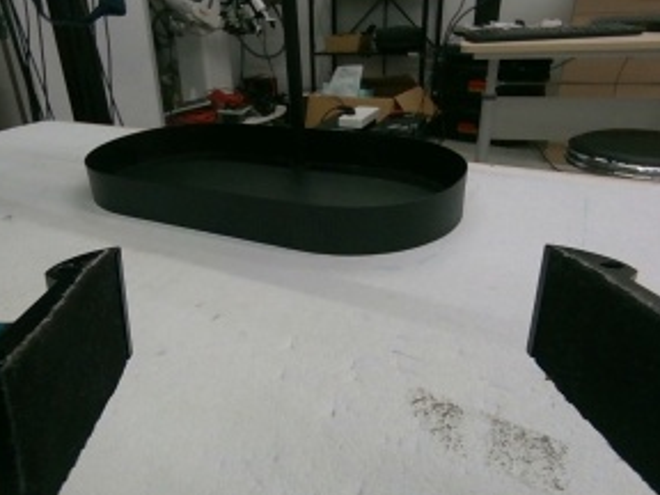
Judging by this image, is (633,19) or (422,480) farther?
(633,19)

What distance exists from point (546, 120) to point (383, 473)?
182.9cm

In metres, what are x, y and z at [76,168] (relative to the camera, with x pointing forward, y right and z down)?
(0.454, -0.243, -0.076)

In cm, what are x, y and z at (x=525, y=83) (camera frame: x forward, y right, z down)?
(256.9, 95.3, -80.6)

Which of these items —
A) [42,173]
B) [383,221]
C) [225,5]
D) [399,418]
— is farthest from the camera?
[225,5]

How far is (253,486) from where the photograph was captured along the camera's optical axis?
150 millimetres

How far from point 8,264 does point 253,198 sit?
0.15m

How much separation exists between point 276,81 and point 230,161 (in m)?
2.67

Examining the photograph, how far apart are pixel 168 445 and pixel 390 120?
80.71 inches

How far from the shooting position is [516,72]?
8.473ft

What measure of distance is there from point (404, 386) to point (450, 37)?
124.58 inches

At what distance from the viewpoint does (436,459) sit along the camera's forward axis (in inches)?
6.35

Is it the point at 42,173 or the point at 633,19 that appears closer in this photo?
the point at 42,173

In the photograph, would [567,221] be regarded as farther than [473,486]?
Yes

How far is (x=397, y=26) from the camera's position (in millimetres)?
2936

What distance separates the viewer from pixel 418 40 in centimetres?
284.8

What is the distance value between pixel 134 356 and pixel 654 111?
74.49 inches

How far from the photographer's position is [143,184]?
321 millimetres

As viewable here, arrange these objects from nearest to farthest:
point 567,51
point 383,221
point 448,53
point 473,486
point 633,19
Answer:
point 473,486
point 383,221
point 567,51
point 633,19
point 448,53

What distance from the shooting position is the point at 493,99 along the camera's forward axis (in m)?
1.75

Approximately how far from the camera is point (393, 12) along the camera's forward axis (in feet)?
10.25

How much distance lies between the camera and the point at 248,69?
3185mm

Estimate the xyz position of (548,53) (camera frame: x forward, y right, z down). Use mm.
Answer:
(1259, 520, -465)
